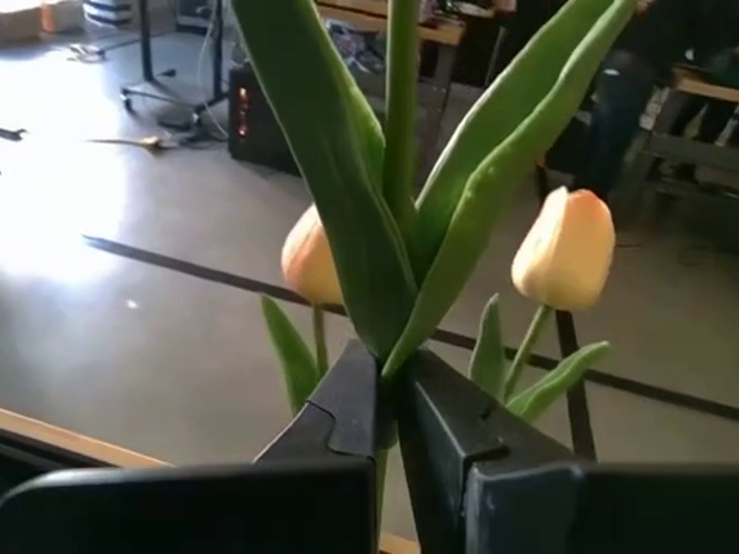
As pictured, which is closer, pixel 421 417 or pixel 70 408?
pixel 421 417

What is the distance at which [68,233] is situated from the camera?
6.826 ft

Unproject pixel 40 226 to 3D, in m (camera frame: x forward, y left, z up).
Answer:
(2.076, 1.409, 0.214)

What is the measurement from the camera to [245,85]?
272.3 centimetres

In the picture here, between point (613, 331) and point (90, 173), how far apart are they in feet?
8.662

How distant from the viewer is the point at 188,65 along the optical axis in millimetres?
3896

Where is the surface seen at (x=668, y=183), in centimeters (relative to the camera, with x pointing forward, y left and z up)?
(333.7, -196.7, 61.3)

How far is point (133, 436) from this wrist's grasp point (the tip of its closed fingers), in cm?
149.2

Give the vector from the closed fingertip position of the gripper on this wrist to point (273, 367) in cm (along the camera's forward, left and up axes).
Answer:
(156.7, 33.2, -28.5)

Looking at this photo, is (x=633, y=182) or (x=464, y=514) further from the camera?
(x=633, y=182)

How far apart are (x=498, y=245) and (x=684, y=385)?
3.493ft

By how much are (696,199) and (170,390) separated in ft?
11.499

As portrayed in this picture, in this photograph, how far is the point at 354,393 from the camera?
77mm

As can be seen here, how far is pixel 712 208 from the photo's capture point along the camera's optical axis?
3.433 meters

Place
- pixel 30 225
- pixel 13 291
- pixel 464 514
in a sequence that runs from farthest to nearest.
pixel 30 225 > pixel 13 291 > pixel 464 514

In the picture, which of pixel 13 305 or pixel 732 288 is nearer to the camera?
pixel 13 305

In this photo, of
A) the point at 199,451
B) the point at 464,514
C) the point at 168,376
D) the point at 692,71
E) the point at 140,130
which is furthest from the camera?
the point at 140,130

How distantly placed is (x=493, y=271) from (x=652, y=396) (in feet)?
2.797

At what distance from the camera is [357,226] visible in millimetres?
95

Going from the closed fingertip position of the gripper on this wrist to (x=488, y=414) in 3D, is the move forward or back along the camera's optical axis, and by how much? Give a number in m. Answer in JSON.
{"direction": "back", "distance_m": 0.037}

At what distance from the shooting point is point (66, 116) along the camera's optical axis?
2985 mm

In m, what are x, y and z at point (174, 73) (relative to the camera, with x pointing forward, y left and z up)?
(3.741, 1.487, 1.556)

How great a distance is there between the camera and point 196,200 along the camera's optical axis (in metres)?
2.483

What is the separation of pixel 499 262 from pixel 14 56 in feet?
12.774

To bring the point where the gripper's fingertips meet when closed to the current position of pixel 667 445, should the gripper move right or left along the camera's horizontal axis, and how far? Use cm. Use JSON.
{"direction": "right", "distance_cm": 99.6}

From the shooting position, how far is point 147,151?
2.827 metres

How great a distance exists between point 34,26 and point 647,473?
524.4 cm
